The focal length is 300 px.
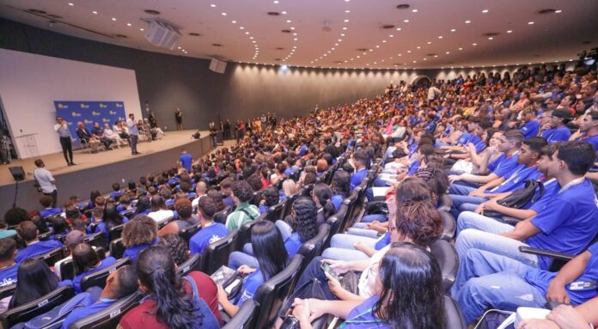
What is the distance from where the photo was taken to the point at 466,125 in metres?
6.90

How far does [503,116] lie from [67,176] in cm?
1114

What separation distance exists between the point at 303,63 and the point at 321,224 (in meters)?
21.1

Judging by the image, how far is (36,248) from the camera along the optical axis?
3.45 m

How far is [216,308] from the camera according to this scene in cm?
169

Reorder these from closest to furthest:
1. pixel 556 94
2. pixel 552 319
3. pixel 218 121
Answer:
pixel 552 319, pixel 556 94, pixel 218 121

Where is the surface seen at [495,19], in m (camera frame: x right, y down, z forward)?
(6.51, -4.82, 9.82)

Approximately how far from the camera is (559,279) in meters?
1.63

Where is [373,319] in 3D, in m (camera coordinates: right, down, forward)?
(0.31, 0.64, 1.23)

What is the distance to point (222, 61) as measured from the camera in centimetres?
1883

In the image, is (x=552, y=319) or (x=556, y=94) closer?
(x=552, y=319)

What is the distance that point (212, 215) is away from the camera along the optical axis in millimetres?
2896

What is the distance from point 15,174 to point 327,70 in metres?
22.6

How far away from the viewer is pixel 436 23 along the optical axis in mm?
10391

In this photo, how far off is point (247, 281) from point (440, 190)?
6.14 feet

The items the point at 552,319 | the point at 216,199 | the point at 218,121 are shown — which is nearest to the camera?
the point at 552,319

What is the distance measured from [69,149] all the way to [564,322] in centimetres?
1093

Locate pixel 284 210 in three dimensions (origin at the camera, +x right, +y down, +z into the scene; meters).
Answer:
(-0.19, 0.61, 3.91)

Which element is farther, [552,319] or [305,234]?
[305,234]

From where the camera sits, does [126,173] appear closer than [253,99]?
Yes

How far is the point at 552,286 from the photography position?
166cm

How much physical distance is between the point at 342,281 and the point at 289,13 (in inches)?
352

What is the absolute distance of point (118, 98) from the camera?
13562 millimetres
